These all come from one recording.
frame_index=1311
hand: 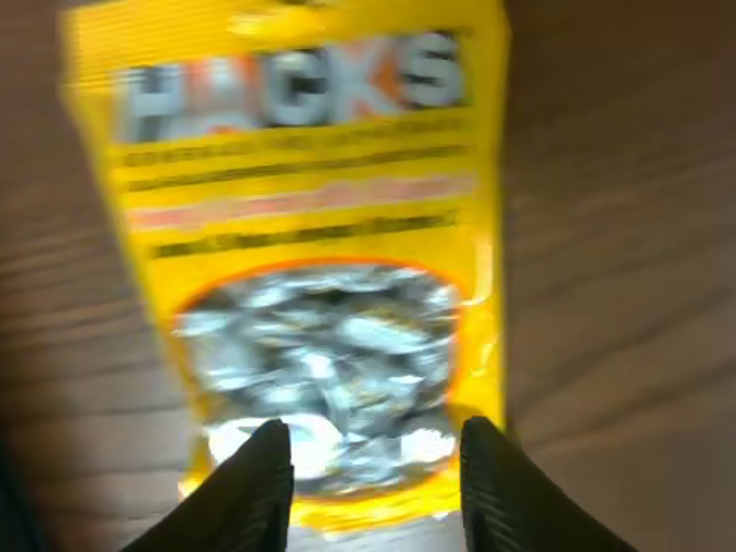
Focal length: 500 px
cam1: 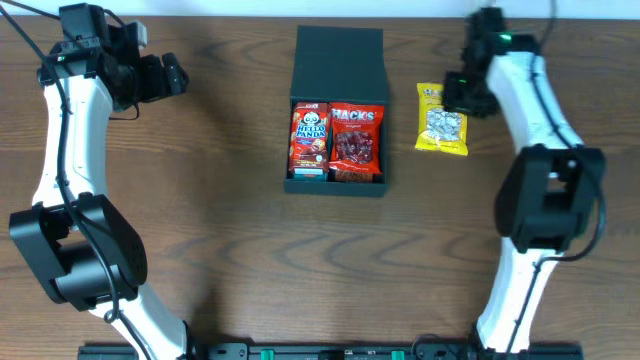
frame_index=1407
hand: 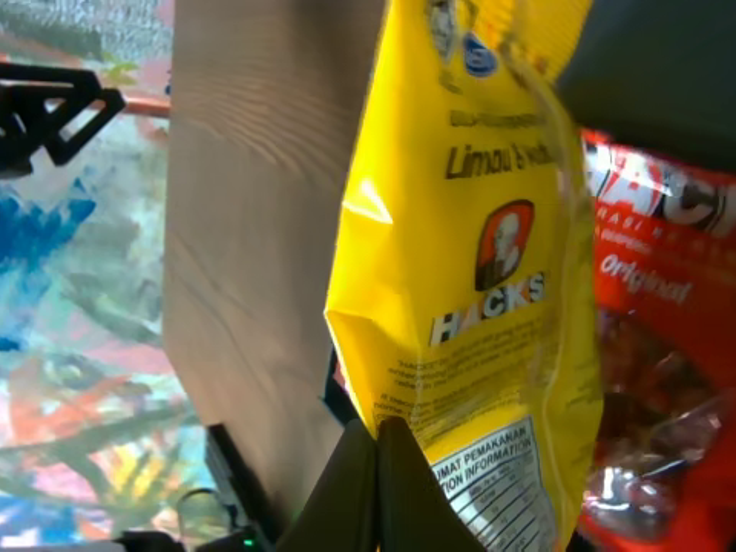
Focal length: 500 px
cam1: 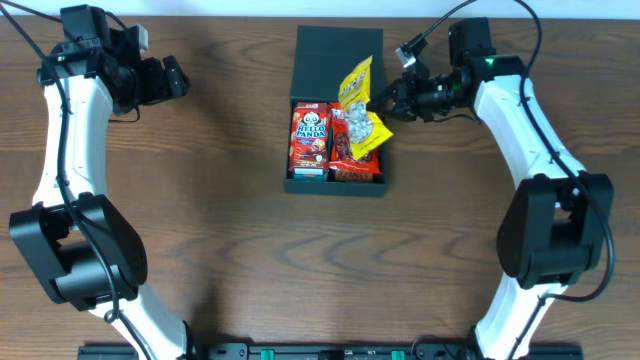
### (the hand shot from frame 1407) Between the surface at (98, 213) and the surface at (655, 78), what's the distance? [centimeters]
Somewhere around 114.5 cm.

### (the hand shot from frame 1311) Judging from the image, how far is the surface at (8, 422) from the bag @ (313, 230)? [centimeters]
About 14.0 cm, straight-line.

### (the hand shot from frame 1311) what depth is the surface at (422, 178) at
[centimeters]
12.6 cm or so.

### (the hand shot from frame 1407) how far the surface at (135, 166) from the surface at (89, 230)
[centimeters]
About 17.6 cm, straight-line.

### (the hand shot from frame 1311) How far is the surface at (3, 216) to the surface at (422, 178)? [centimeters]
About 13.1 cm apart.

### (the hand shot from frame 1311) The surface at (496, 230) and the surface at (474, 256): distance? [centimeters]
Somewhere around 1.0 cm.

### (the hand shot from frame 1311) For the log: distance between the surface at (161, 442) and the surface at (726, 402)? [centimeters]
About 19.3 cm, straight-line.

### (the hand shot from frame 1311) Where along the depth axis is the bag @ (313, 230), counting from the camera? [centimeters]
The bag @ (313, 230) sits about 12.6 cm away.

